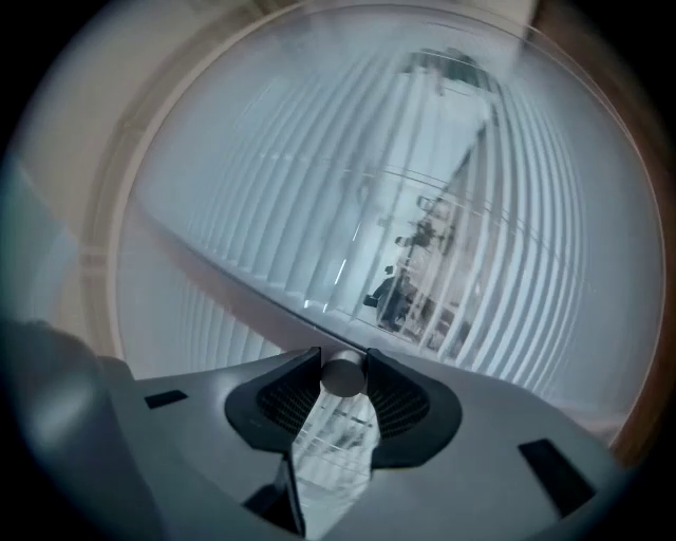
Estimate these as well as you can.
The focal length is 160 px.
Question: Point to a knob, then give the depth in centimeters.
Answer: <340, 374>, 10 centimetres

Question: From this vantage point, how far off is pixel <294, 213> (centimeters)? A rough figure will do.
Answer: 15 centimetres

Question: Give the 3D distance separating pixel <398, 380> and pixel <248, 291>. (Unit: centimeters) A rough figure will do.
Answer: 13 centimetres

